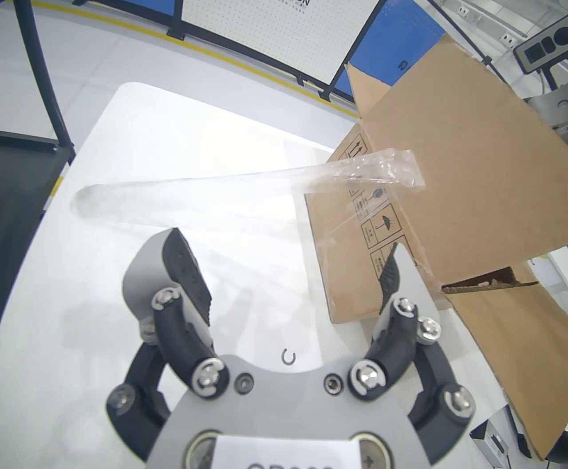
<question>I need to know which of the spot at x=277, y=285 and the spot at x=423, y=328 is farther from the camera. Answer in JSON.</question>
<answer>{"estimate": "spot at x=277, y=285"}</answer>
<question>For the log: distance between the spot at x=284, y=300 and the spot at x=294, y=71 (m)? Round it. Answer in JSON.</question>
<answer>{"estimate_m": 2.52}</answer>
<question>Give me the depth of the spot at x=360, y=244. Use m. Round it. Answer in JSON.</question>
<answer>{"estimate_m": 0.27}</answer>
